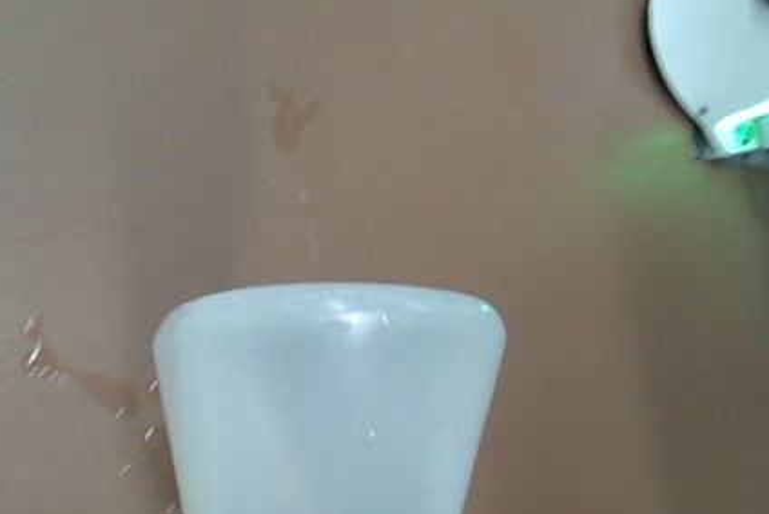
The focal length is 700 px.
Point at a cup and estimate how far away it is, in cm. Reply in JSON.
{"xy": [325, 405], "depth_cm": 11.9}
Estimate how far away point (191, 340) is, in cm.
12.5
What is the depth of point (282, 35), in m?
0.39
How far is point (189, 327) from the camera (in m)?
0.12
